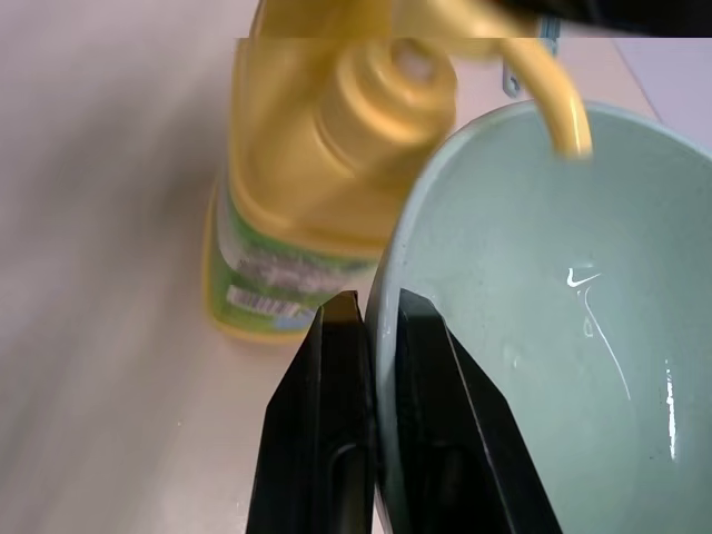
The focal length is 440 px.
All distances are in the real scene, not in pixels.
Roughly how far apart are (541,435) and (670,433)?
0.048 meters

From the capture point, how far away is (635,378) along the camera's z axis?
0.472 ft

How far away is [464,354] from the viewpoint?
0.069m

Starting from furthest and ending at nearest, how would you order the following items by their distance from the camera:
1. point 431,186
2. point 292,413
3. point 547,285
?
1. point 547,285
2. point 431,186
3. point 292,413

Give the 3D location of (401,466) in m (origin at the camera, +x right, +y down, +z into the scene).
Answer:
(0.007, 0.029, 0.064)

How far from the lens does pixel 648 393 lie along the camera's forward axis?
144 mm

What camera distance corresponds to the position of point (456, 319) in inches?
4.88

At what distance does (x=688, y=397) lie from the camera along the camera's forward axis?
14.2 cm

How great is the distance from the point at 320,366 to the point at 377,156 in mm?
51

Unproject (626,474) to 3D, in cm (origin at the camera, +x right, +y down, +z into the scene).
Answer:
(8.8, 6.6, 13.8)

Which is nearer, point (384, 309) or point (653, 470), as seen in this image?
point (384, 309)

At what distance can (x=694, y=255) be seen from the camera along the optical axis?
13.8 cm

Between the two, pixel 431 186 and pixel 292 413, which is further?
pixel 431 186

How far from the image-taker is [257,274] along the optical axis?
0.465ft

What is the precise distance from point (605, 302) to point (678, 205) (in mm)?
36

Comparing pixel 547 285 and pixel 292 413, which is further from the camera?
pixel 547 285

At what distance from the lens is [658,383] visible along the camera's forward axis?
0.144 metres

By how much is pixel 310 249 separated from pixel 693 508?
0.143m

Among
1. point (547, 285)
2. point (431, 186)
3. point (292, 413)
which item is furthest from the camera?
point (547, 285)

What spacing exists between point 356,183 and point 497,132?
0.034 metres

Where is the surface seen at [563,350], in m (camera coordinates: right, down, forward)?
(0.067, 0.027, 0.138)

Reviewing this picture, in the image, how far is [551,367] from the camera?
136mm

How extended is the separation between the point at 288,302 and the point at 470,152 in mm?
85
